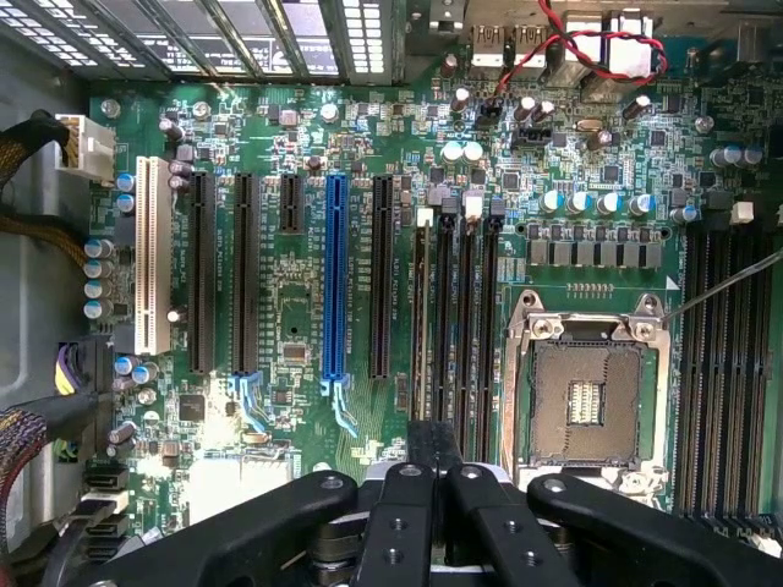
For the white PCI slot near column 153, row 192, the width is 0.5 inches.
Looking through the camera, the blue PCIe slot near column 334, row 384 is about 8.1 inches away.
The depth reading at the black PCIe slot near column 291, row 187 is 8.3 inches.
